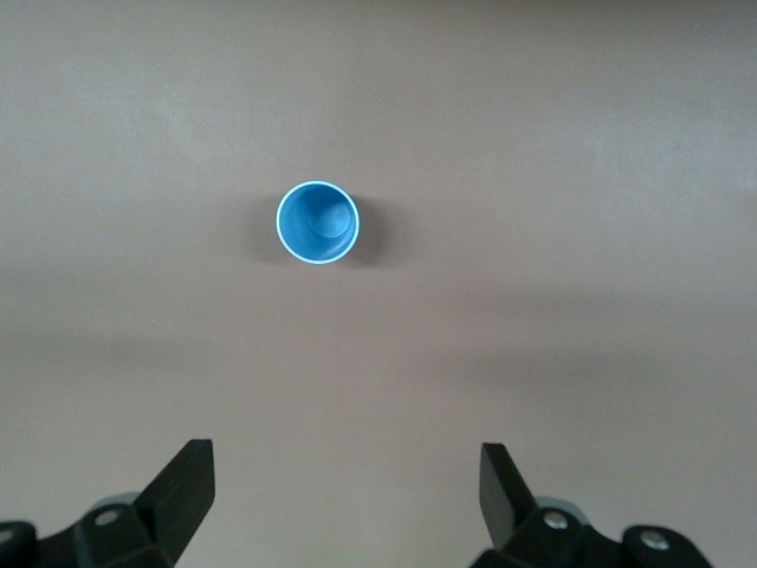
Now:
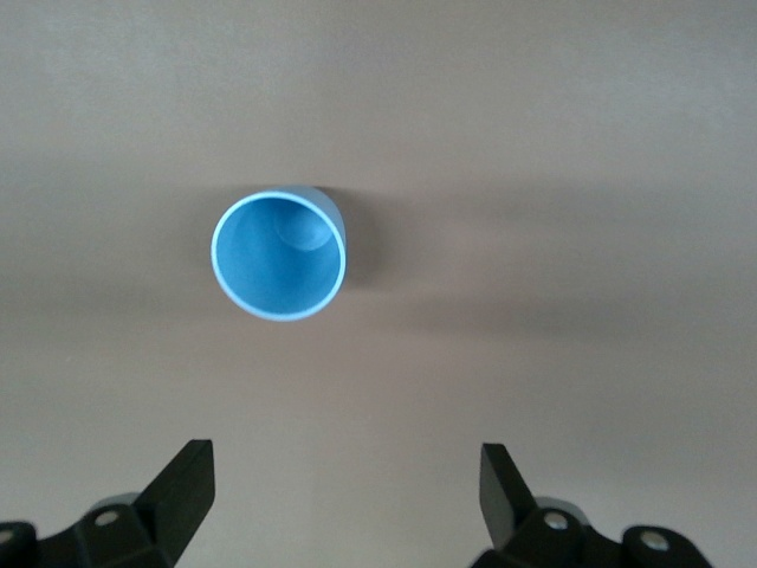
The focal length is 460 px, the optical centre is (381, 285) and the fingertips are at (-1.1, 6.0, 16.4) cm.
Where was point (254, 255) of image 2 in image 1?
[297, 231]
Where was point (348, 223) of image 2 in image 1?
[365, 220]
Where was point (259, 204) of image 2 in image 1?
[306, 194]
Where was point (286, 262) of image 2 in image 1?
[316, 241]
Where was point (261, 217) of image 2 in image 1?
[302, 209]
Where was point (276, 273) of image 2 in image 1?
[309, 244]
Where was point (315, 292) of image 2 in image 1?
[336, 251]
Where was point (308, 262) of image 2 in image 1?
[330, 242]
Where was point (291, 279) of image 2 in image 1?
[319, 248]
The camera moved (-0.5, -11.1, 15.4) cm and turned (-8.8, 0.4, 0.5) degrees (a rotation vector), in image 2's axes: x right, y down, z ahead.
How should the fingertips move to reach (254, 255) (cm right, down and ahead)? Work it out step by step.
Match in image 1: (297, 231)
Lens distortion: small
With the camera's turn undone = (297, 231) rotated by (8.8, -0.4, -0.5) degrees = (290, 158)
Disparity in y = 158 - 255 = -97 px
Pixels from centre = 158 - 285 = -127 px
Depth = (focal length × move down - pixels from centre × move ahead) / disparity = (460 × (-11.1) - (-127) × 15.4) / (-97) = (-5106 - (-1955.8)) / (-97) = -3150.2 / (-97) = 32.5 cm
Right of the camera = (x - centre x) × depth / focal length = (254 - 381) × 32.5 / 460 = -9.0 cm
Down from the camera = (y - centre y) × depth / focal length = (255 - 285) × 32.5 / 460 = -2.1 cm
From the fingertips = (right, down, depth) - fingertips = (-9.0, -2.1, 32.5) - (-1.1, 6.0, 16.4) = (-7.9, -8.1, 16.1) cm
If I closed now, would that point be between the fingertips? no
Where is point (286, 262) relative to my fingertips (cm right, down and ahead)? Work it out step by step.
Match in image 1: (316, 241)
Lens distortion: small
With the camera's turn undone = (316, 241) rotated by (8.8, -0.4, -0.5) degrees = (310, 169)
Disparity in y = 169 - 262 = -93 px
Pixels from centre = 169 - 285 = -116 px
Depth = (focal length × move down - pixels from centre × move ahead) / disparity = (460 × (-11.1) - (-116) × 15.4) / (-93) = (-5106 - (-1786.4)) / (-93) = -3319.6 / (-93) = 35.7 cm
Right of the camera = (x - centre x) × depth / focal length = (286 - 381) × 35.7 / 460 = -7.4 cm
Down from the camera = (y - centre y) × depth / focal length = (262 - 285) × 35.7 / 460 = -1.8 cm
From the fingertips = (right, down, depth) - fingertips = (-7.4, -1.8, 35.7) - (-1.1, 6.0, 16.4) = (-6.3, -7.8, 19.3) cm
If I closed now, would that point be between the fingertips? no
